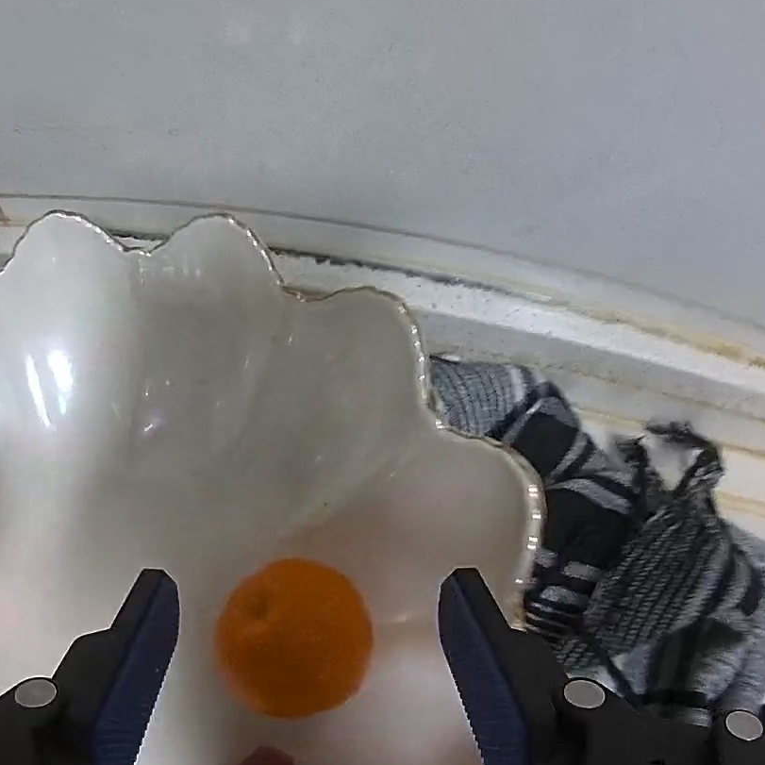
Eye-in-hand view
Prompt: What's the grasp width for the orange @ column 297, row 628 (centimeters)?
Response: 4.6 cm

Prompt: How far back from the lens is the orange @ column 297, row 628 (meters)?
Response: 0.148 m

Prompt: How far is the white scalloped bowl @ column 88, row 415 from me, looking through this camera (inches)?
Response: 8.1 in

